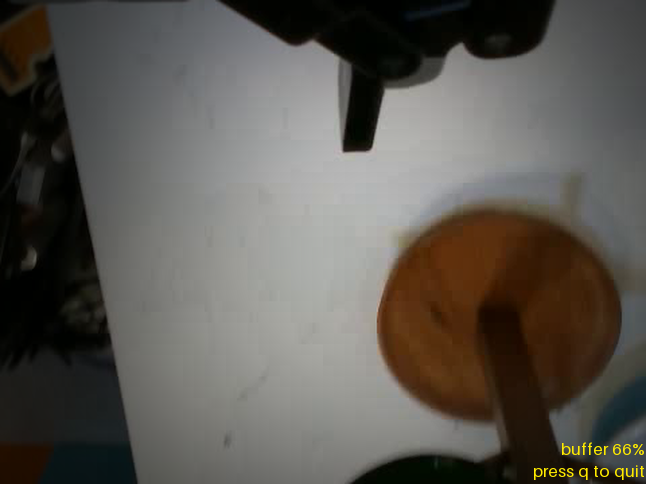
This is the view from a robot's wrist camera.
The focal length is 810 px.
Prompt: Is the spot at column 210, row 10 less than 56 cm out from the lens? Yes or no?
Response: yes

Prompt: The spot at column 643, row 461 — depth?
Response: The depth is 55.8 cm.

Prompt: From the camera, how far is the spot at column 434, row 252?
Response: Roughly 49.6 cm from the viewpoint.

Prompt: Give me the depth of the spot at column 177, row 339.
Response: Roughly 53.3 cm.

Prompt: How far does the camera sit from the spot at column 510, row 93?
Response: It's about 45.3 cm away.

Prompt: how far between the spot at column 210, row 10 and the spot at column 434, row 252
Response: Close to 19.0 cm.

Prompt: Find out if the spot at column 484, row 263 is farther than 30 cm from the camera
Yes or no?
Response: yes

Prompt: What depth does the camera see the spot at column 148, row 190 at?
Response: Depth: 48.6 cm.

